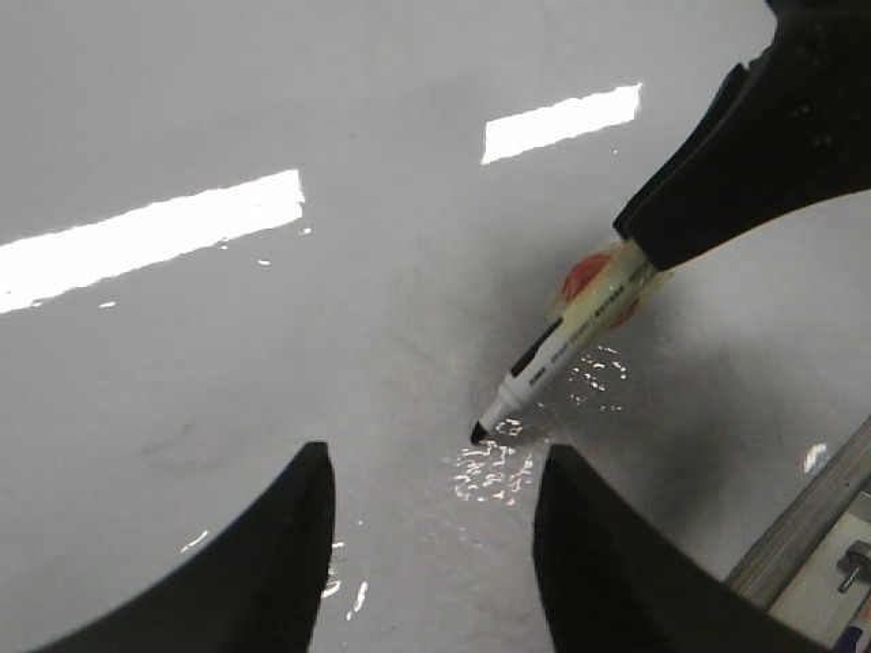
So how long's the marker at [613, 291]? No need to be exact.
10 cm
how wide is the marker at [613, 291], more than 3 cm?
no
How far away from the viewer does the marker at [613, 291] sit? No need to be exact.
25 cm
